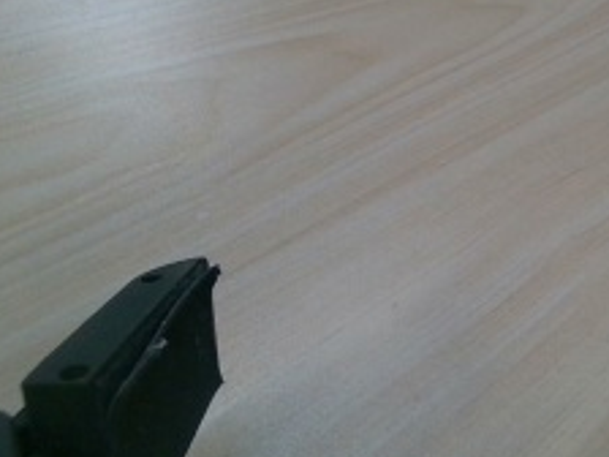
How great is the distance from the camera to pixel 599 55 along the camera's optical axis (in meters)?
0.23

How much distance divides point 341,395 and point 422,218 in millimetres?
59

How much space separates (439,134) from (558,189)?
0.04 m

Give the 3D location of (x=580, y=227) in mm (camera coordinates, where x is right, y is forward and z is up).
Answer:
(84, 171, 1)

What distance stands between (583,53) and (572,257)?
0.344 ft

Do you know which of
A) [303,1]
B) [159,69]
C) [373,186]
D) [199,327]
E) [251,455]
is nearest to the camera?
[199,327]

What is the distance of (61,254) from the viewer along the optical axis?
151 millimetres

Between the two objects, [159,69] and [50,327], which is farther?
[159,69]

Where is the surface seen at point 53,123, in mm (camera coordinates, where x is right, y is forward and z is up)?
(-70, 176, 29)

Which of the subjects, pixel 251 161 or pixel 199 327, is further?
pixel 251 161

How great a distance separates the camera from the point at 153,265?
152 millimetres

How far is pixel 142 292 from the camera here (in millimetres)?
88

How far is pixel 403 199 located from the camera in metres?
0.17

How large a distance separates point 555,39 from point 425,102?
0.07 metres

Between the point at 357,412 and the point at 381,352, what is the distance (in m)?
0.02

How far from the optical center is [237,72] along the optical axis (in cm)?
19.7

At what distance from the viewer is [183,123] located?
0.593ft

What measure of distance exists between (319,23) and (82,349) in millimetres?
172

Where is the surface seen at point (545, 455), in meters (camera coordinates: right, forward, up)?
(0.056, 0.129, -0.053)

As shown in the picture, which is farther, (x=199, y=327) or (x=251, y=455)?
(x=251, y=455)

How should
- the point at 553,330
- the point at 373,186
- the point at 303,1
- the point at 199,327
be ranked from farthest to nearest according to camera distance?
the point at 303,1, the point at 373,186, the point at 553,330, the point at 199,327

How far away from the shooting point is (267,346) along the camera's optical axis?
0.14 metres

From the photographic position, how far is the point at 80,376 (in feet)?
0.23
